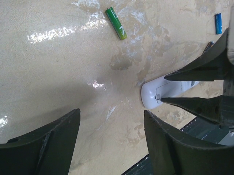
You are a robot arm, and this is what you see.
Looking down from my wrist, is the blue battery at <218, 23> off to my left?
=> no
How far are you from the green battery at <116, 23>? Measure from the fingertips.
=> 0.116 m
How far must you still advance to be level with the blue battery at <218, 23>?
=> 0.227 m
